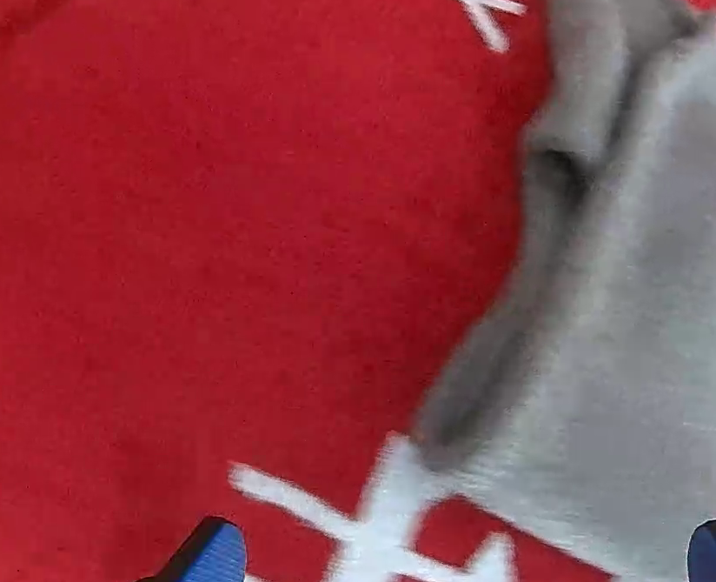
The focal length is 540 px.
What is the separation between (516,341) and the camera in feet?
0.47

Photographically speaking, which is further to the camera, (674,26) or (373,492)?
(674,26)

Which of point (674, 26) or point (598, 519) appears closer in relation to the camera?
point (598, 519)

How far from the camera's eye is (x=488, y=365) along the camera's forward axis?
142mm

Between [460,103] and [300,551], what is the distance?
0.14m

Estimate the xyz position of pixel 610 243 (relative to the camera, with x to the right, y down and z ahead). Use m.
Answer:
(0.076, -0.016, 0.150)

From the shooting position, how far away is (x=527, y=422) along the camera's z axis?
0.453ft

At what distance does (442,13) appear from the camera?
170 mm

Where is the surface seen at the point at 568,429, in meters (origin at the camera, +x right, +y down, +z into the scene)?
(0.062, 0.040, 0.145)

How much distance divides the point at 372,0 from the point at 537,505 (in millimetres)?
171

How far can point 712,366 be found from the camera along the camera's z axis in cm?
16.9

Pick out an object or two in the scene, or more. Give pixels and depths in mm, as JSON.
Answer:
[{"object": "small grey garment", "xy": [677, 295], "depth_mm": 165}]

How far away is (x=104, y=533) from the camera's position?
0.12 m

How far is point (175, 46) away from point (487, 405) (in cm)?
13.9

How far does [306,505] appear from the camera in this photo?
0.431ft

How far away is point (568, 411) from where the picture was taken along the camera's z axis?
0.14 m

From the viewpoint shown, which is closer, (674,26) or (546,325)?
(546,325)

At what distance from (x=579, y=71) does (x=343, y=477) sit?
0.465 feet
